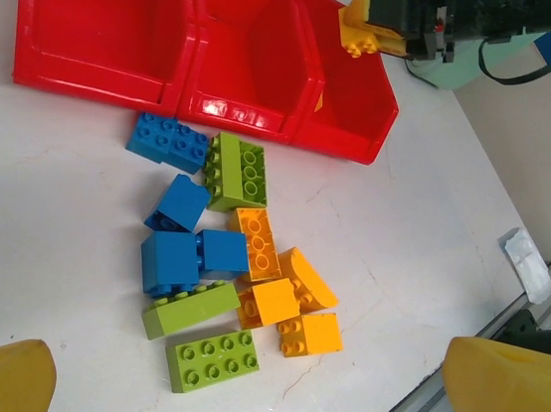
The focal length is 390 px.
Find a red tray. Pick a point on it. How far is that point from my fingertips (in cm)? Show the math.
Where the fingertips would meet: pixel (247, 359), depth ≈ 9.4 cm
Red tray: pixel (111, 40), depth ≈ 35.4 cm
Forward = object depth - fingertip depth = 35.4 - 9.4 = 26.0 cm
Right of the fingertips ≈ -11.9 cm
Down from the fingertips ≈ -19.3 cm
Straight-line distance = √(forward² + right² + down²) = √(26.0² + (-11.9)² + (-19.3)²) = 34.5 cm
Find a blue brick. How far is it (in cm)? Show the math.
Pixel: (179, 209)
Opposite edges: (162, 197), (197, 221)
Span in pixels = √((197 - 162)² + (221 - 197)²) = 42 px
Real span ≈ 3.2 cm
Depth = focal length × real span / span in pixels = 390 × 3.2 / 42 = 29.7 cm
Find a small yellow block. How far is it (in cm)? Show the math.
Pixel: (305, 334)
Opposite edges: (281, 338), (339, 331)
Span in pixels = √((339 - 281)² + (338 - 331)²) = 58 px
Real span ≈ 4.9 cm
Depth = focal length × real span / span in pixels = 390 × 4.9 / 58 = 32.9 cm
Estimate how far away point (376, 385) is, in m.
0.372
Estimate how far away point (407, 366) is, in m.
0.402
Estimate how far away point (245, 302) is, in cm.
31.6
